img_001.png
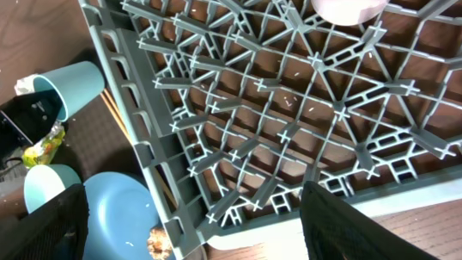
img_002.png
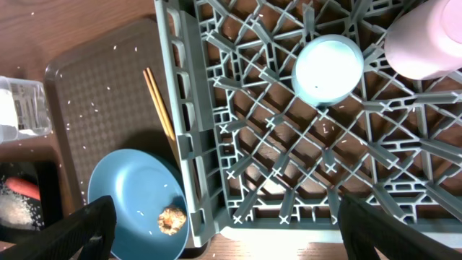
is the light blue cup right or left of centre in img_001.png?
Left.
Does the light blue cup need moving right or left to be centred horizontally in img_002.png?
Left.
